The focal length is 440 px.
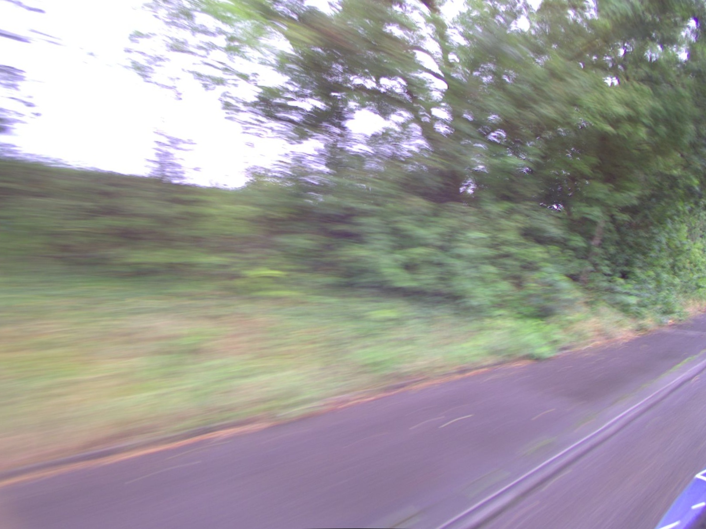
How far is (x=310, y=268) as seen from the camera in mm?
5982

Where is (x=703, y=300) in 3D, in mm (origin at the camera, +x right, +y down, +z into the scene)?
(10905, 1077, 13506)

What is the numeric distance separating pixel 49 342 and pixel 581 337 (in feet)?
23.8

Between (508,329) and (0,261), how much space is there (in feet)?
20.3

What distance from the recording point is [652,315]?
9846 millimetres

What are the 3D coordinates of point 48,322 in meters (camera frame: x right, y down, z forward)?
(-2.61, 0.48, 3.80)

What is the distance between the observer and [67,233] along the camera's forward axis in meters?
4.66

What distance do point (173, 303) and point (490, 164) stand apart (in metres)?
5.66

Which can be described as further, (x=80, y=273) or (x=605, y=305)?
(x=605, y=305)

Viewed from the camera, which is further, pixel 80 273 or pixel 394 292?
pixel 394 292

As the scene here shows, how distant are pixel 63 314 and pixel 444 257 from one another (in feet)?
15.7

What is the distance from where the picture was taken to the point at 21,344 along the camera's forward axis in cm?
354

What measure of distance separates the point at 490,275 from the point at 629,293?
16.0ft

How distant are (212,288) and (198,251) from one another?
429 millimetres

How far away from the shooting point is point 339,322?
537 centimetres

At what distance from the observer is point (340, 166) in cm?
610

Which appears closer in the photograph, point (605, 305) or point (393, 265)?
point (393, 265)

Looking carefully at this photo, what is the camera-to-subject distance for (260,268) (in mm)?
5404

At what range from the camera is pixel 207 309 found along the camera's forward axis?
4613 mm

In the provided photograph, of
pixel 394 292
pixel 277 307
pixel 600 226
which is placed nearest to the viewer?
pixel 277 307

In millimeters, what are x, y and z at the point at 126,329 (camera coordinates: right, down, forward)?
(-2077, 570, 4052)

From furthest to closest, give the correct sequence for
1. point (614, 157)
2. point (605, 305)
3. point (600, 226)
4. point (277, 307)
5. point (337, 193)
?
1. point (600, 226)
2. point (614, 157)
3. point (605, 305)
4. point (337, 193)
5. point (277, 307)

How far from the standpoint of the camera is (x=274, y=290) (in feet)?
17.8
